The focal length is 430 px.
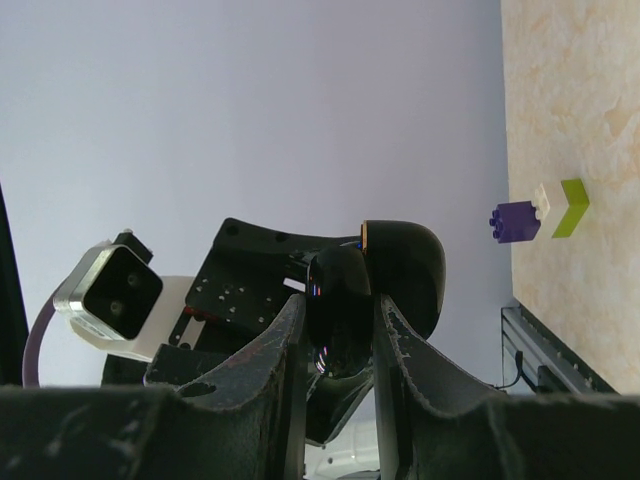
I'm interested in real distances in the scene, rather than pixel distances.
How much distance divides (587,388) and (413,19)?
0.60 m

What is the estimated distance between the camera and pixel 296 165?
767 millimetres

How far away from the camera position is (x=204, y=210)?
803 mm

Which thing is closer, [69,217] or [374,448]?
[374,448]

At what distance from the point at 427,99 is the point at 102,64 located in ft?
1.87

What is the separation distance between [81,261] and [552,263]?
0.49 m

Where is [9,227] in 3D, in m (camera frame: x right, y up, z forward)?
(-0.589, 0.024, 0.868)

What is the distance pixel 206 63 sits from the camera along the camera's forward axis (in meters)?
0.76

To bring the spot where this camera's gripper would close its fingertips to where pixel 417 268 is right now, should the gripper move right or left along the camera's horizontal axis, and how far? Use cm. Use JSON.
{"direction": "right", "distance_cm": 2.5}

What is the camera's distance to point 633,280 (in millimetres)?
331

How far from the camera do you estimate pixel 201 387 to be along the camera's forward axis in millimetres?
75

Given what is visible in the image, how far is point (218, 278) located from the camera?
10.43 inches

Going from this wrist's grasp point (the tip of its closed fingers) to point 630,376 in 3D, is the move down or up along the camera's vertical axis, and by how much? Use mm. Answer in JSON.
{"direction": "down", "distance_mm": 96}

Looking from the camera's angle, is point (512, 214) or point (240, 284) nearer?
point (240, 284)

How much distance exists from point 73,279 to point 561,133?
46.9 centimetres

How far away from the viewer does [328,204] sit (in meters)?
0.77

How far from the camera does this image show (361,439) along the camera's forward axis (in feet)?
1.70

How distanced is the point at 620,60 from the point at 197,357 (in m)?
0.38

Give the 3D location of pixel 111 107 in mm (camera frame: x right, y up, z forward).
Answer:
(-369, 235, 798)

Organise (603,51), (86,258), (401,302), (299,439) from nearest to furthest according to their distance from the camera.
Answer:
(299,439), (401,302), (86,258), (603,51)

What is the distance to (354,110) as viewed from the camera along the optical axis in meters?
0.74

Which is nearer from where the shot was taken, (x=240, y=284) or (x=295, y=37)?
(x=240, y=284)

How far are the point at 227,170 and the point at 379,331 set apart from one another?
70.7 cm

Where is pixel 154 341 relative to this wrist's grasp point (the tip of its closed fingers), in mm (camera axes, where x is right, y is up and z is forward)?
(-103, -37, 106)

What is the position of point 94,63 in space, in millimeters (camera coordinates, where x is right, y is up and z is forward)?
(-394, 310, 791)

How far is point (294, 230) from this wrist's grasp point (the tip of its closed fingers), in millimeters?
640

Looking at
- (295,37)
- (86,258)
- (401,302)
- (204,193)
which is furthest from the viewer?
(204,193)
